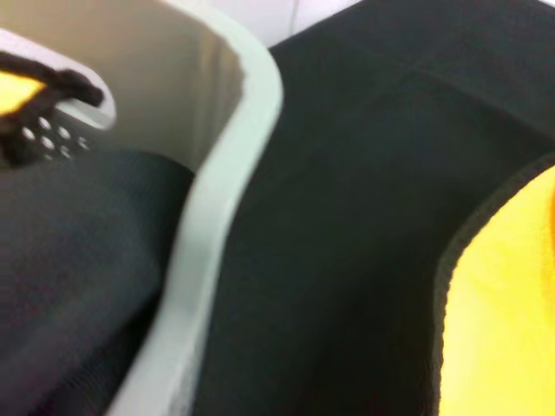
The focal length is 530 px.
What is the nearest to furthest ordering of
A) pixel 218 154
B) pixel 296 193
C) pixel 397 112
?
pixel 218 154 < pixel 296 193 < pixel 397 112

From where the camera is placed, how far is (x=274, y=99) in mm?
135

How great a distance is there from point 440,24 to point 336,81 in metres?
0.208

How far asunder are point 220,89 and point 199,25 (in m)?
0.020

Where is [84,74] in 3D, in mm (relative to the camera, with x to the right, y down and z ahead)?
(-76, -55, 216)

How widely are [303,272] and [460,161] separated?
19.1cm

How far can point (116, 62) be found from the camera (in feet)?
0.609

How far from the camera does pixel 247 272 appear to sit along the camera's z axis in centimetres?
33.1

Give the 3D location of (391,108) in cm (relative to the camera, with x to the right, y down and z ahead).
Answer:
(10.8, -9.2, 48.0)

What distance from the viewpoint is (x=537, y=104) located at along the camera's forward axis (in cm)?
53.0

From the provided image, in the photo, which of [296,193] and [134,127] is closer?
[134,127]

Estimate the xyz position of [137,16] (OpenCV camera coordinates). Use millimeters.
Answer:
(-43, -62, 170)

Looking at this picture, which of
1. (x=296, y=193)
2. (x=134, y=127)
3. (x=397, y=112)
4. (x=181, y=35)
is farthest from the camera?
(x=397, y=112)

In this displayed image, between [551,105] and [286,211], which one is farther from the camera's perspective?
[551,105]

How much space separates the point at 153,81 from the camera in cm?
18.3

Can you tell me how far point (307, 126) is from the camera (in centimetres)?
44.0

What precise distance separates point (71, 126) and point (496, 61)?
1.653 ft

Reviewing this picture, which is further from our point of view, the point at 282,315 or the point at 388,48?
the point at 388,48

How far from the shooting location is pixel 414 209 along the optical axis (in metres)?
0.395

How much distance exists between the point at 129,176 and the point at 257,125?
3.5cm

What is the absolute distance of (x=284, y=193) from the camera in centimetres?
38.2

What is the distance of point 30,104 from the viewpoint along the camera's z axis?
212 millimetres

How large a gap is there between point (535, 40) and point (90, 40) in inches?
23.83
